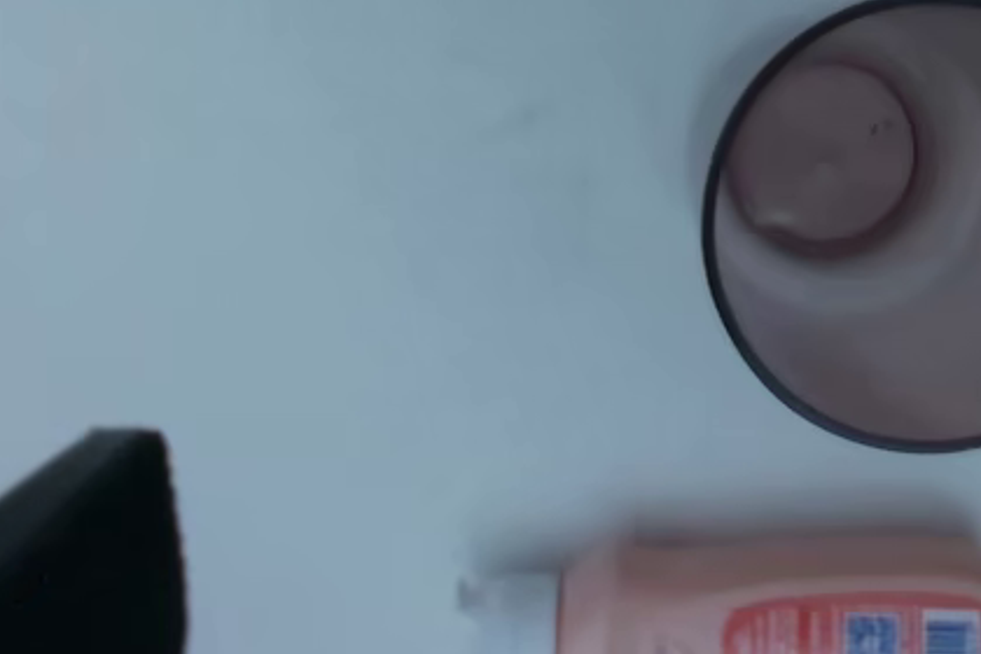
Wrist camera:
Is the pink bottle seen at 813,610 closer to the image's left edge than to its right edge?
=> No.
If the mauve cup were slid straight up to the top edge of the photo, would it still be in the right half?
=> Yes.
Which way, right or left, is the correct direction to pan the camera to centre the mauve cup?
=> Right.
